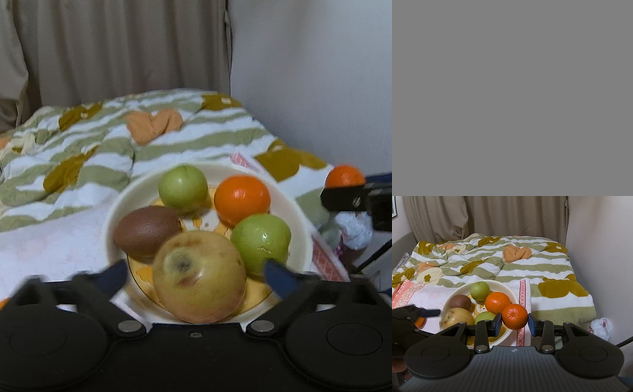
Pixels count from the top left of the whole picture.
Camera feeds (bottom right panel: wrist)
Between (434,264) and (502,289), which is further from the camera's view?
(434,264)

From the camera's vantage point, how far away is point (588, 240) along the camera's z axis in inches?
25.45

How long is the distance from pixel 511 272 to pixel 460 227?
0.93 metres

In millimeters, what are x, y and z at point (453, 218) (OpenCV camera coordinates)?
(-706, -816, 983)

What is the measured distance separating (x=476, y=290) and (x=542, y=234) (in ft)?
4.11

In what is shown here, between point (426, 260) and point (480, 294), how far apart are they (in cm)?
99.1

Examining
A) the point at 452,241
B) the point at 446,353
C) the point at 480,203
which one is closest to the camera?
the point at 446,353

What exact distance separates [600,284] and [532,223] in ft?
3.25

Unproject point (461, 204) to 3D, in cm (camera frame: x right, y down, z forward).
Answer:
(-57.3, -92.0, 87.6)

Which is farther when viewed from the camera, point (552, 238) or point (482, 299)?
point (552, 238)

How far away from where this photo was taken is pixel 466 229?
113.3 centimetres

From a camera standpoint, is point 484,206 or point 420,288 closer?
point 420,288

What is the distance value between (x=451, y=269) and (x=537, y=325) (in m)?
0.83

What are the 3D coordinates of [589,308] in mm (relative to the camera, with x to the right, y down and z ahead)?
(297, 79, 367)

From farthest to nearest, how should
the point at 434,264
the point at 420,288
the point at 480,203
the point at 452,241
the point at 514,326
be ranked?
the point at 452,241, the point at 480,203, the point at 434,264, the point at 420,288, the point at 514,326

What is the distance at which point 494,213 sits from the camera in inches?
42.57

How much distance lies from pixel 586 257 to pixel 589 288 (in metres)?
0.24

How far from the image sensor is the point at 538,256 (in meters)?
0.79

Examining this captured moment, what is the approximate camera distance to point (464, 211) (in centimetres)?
93.9

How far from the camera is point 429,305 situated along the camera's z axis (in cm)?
29.8

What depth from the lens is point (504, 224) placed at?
3.893 ft

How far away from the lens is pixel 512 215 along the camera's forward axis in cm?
108.2

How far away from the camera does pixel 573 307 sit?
38.1cm
